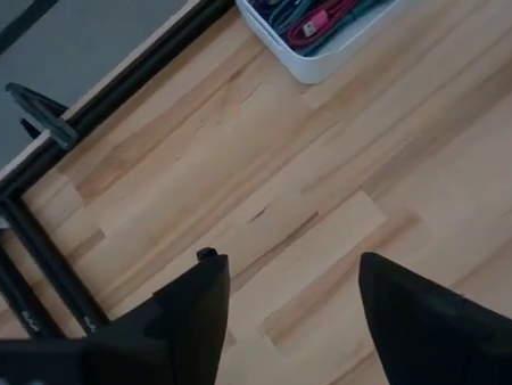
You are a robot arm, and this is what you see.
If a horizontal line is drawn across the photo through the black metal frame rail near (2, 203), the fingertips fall below it.
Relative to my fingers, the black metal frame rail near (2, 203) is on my left.
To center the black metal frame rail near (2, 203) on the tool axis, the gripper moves 30.6 cm left and 7.9 cm down.
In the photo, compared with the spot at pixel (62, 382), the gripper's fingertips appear higher.
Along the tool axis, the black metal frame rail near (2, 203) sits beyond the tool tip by 28.8 cm.
